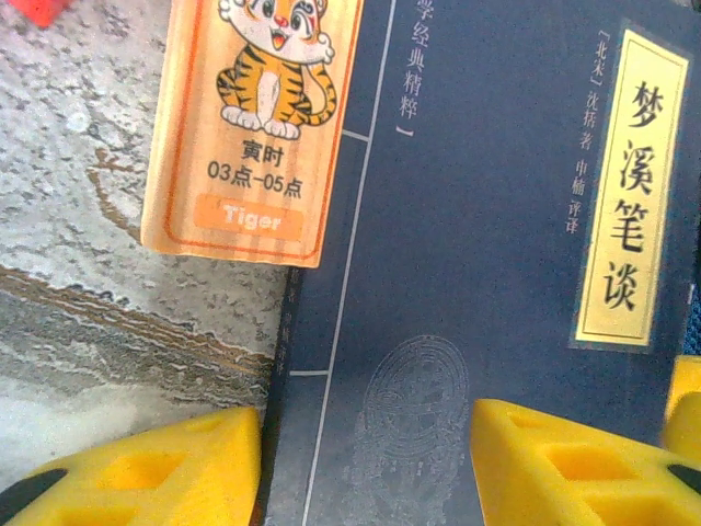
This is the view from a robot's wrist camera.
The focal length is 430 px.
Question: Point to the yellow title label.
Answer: (635, 186)

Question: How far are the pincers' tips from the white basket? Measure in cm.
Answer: not in frame

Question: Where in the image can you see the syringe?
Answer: not in this picture

